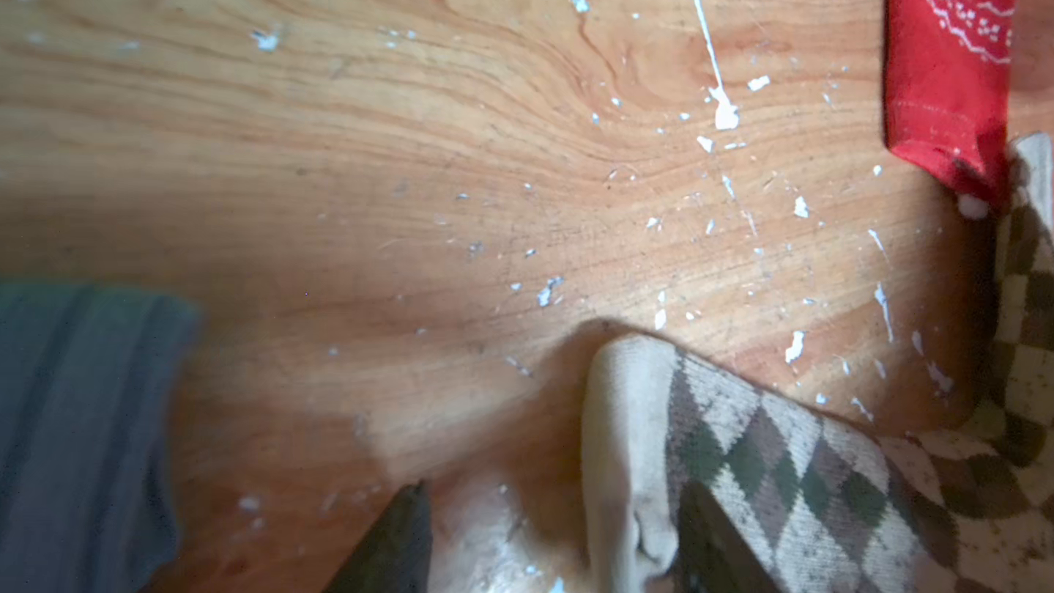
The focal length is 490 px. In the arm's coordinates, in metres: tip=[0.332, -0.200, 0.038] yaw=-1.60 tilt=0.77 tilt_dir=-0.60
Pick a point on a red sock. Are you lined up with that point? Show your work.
Red sock: at (951, 2)
Going straight down, the gripper lands at: (506, 475)
Error right in the image ≈ 0.201 m
Error up in the image ≈ 0.159 m
Image right, in the arm's axes = (cos(yaw), sin(yaw)) = (cos(-1.60), sin(-1.60)) = (-0.029, -1.000)
Image up, in the arm's axes = (-sin(yaw), cos(yaw)) = (1.000, -0.029)
Move = error right × image right + error up × image up = 0.201 × (-0.029, -1.000) + 0.159 × (1.000, -0.029) = (0.153, -0.206) m
Goal = tip + move = (0.332, -0.200) + (0.153, -0.206) = (0.485, -0.406) m
Length of the move = √(0.153² + (-0.206)²) = 0.257 m
Lined up (within 0.02 m)? 0.257 ≥ 0.02, so no
